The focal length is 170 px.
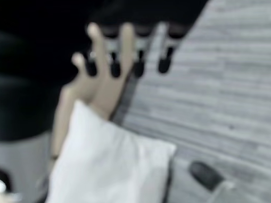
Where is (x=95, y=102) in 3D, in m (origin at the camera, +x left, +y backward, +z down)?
(0.141, -0.578, 0.005)

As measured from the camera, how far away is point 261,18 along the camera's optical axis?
2.167 feet

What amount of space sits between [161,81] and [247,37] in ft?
1.181

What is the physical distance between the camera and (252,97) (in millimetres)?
585

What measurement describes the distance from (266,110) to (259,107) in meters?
0.021

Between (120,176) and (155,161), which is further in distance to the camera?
(155,161)

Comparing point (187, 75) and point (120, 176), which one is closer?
point (120, 176)

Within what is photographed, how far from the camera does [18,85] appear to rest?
0.064 meters

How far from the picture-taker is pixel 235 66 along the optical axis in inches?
25.10

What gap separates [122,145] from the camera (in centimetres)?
51.4

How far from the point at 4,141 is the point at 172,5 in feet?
0.322

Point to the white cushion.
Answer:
(102, 179)

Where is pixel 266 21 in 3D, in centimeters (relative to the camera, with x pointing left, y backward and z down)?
(-49.6, -65.3, -30.6)

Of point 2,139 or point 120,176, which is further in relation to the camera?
point 120,176

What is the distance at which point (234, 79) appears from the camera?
624mm

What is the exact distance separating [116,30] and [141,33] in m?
0.022

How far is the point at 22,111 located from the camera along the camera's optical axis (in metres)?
0.069

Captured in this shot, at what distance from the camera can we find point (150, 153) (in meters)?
0.555
